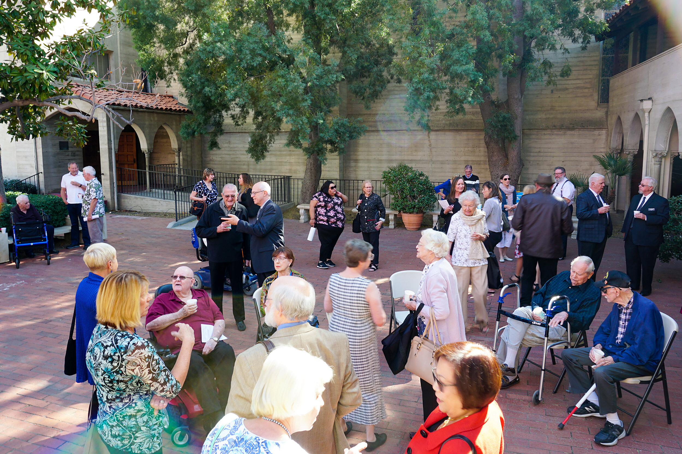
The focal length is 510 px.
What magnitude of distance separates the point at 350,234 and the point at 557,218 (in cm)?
734

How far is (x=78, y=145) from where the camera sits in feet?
35.9

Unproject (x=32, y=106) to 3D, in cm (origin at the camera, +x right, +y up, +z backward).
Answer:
(-629, 245, -1045)

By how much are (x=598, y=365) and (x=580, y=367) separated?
27 centimetres

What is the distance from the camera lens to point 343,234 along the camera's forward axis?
13688 mm

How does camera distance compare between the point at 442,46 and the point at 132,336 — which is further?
the point at 442,46

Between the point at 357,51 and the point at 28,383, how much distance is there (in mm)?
12598

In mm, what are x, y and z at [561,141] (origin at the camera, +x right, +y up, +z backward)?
(7631, 2951, -17719)

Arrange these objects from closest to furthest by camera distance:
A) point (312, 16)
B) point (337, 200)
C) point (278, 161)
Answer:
point (337, 200)
point (312, 16)
point (278, 161)

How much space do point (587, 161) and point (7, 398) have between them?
57.8ft

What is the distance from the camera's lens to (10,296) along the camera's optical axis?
26.4 ft

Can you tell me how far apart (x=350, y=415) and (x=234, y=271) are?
3085 mm

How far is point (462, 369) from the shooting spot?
222 centimetres

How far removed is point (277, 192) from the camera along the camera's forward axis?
64.5 feet

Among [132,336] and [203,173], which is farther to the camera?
[203,173]

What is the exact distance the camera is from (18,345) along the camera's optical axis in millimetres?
6156

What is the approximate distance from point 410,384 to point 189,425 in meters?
2.20

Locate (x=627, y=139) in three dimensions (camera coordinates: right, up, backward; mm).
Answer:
(8663, 2639, -15500)

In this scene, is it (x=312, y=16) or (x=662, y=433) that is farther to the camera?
(x=312, y=16)

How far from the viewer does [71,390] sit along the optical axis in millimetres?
5070

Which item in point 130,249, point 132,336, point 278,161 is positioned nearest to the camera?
point 132,336

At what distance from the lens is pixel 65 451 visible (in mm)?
4035

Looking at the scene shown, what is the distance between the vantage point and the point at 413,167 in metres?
19.4
